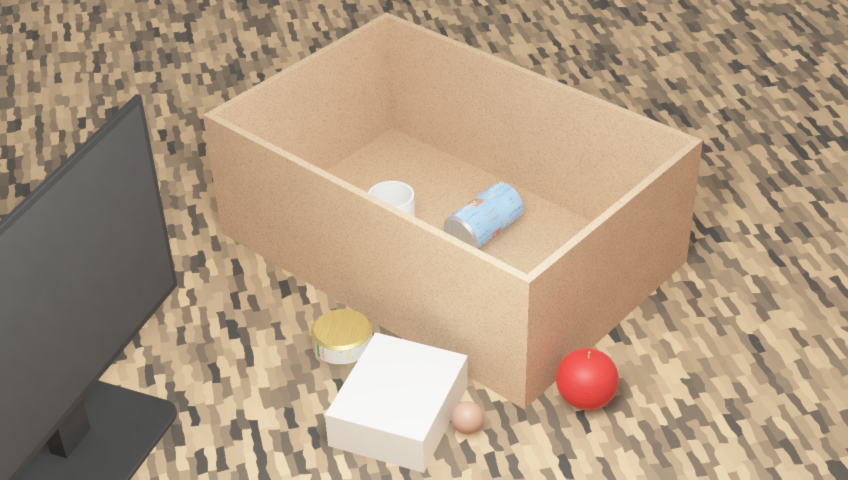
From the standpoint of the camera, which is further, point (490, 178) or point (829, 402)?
point (490, 178)

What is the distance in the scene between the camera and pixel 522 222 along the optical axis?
1993mm

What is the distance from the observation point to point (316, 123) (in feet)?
6.724

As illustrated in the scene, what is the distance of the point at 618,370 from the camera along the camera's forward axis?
5.687 feet

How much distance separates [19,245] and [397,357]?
516 mm

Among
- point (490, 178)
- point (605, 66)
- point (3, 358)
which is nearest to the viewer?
point (3, 358)

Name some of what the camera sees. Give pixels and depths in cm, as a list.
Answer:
- box (397, 402): 161.4 cm
- can (485, 215): 191.2 cm

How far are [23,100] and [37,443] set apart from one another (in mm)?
975

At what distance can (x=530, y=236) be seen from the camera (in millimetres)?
1965

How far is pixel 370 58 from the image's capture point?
6.855 feet

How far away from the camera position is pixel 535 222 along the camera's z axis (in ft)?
6.537

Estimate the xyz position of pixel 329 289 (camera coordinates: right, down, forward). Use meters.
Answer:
(-0.139, 0.073, 1.862)

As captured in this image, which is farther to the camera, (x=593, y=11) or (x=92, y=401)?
(x=593, y=11)

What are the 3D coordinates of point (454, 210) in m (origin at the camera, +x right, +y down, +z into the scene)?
(0.049, -0.047, 2.022)

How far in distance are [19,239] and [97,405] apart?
14.13 inches

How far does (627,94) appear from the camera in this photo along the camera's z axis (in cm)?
228.7

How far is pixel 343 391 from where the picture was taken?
1.631 meters

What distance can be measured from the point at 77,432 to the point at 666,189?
85.0 centimetres
